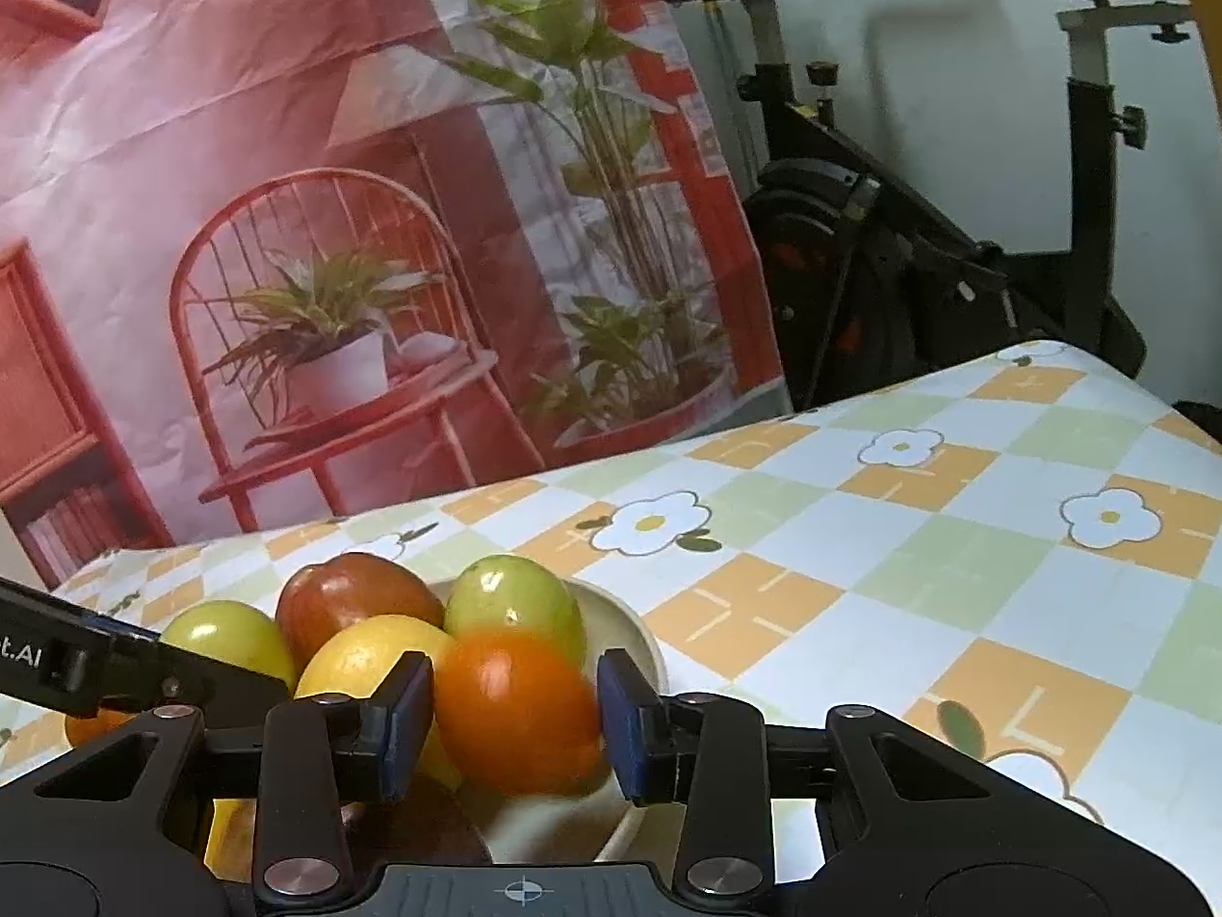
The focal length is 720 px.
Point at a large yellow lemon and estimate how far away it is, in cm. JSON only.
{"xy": [357, 656], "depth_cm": 18.8}
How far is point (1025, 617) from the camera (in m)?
0.17
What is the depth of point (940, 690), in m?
0.17
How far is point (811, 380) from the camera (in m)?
1.27
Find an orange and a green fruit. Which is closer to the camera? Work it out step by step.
Orange: at (518, 721), depth ≈ 12.8 cm
Green fruit: at (507, 590), depth ≈ 22.1 cm
Compare the depths: 12.8 < 22.1
Closer to the camera: orange
